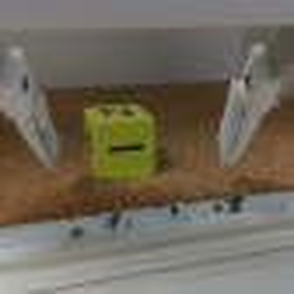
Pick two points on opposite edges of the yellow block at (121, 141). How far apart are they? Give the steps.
Actual span ~ 3.6 cm
Edges: (85, 141), (152, 141)
Span in the image = 152 - 85 = 67 px
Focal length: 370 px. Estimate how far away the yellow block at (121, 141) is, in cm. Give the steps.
Depth = focal length * actual span / span in the image = 370 * 3.6 / 67 = 19.9 cm
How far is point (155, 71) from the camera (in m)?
0.493
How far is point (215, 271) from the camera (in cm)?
15.6
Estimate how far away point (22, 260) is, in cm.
16.0
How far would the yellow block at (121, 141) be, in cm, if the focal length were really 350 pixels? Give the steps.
Depth = focal length * actual span / span in the image = 350 * 3.6 / 67 = 18.8 cm
